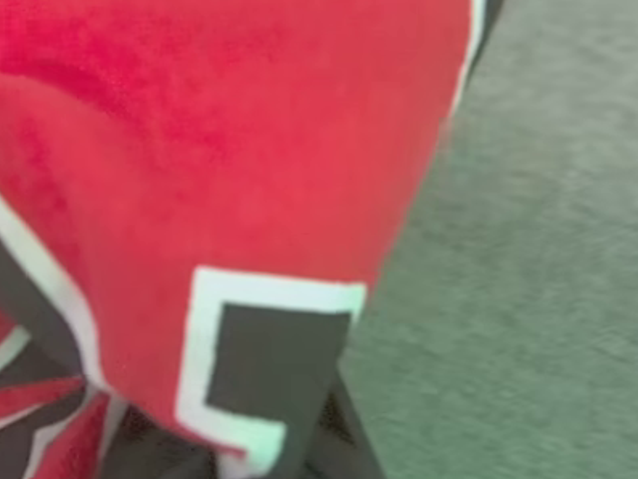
[INFO] pixel (x=441, y=331) distance from viewpoint: 126 millimetres
[INFO] measured distance pixel (x=617, y=2) to pixel (x=441, y=331): 59 millimetres
[INFO] pixel (x=568, y=405) to pixel (x=597, y=10) straight line: 62 millimetres
